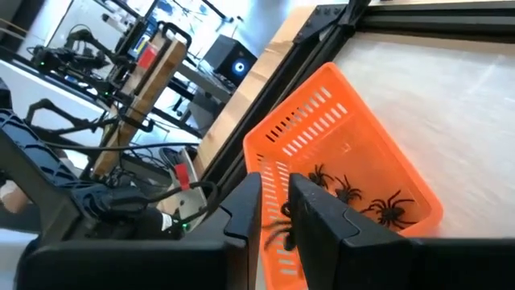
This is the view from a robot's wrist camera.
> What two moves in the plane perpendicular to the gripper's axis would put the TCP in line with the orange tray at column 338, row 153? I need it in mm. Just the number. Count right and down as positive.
(65, 36)
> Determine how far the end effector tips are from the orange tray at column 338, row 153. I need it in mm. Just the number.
146
